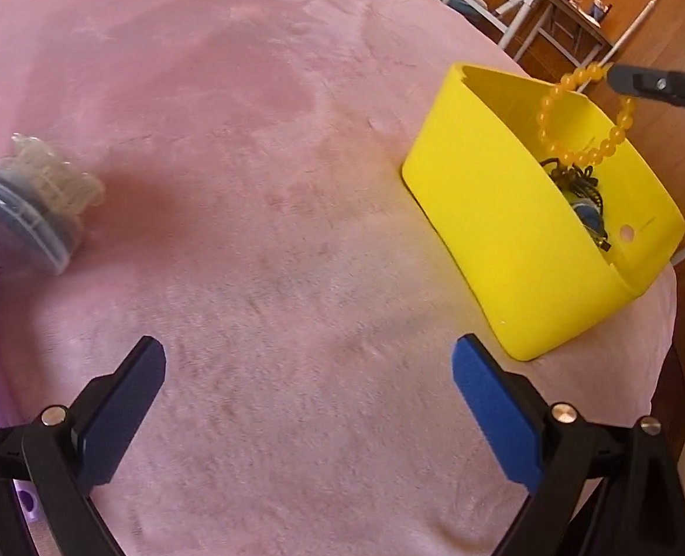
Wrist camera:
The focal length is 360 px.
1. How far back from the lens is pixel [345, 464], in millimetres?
171 millimetres
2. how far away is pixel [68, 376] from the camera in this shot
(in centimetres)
14.0 centimetres
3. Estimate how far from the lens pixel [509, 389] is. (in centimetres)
8.4 centimetres
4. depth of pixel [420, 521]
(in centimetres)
16.4 centimetres
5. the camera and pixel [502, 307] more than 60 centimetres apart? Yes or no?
no
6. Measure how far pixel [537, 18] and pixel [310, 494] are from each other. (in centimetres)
216.0 centimetres
